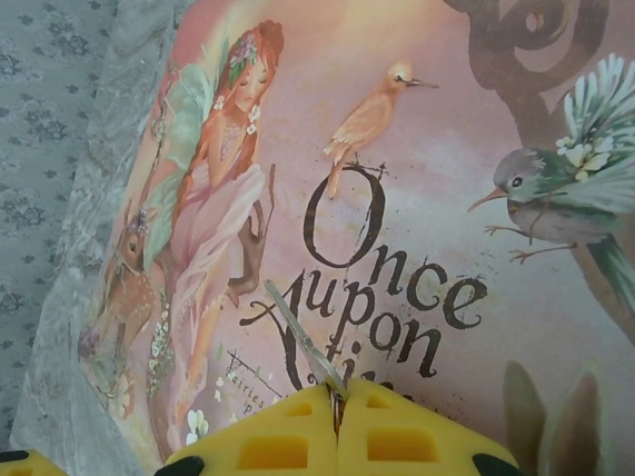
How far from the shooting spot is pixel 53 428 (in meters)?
0.45

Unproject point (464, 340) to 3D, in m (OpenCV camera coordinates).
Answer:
(0.030, 0.021, 0.087)

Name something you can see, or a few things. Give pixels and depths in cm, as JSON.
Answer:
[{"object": "box lid", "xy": [475, 144], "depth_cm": 9.4}, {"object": "key", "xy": [306, 337], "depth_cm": 11.4}]

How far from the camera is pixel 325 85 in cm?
12.6

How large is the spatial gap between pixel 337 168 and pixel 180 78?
106 mm

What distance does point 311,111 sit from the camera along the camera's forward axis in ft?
0.42

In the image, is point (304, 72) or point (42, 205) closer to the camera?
point (304, 72)

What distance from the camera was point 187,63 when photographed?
18.5 centimetres

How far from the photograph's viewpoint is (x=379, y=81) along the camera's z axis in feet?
0.37

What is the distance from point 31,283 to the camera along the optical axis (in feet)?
1.92

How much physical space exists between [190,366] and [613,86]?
0.14 meters

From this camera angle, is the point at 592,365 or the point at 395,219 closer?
the point at 592,365

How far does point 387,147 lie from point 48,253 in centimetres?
61.8

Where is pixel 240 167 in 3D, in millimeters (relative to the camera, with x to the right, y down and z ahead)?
(-25, -23, 145)

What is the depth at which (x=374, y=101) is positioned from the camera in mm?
113

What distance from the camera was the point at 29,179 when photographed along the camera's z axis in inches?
22.29

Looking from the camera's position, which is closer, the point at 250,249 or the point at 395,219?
the point at 395,219
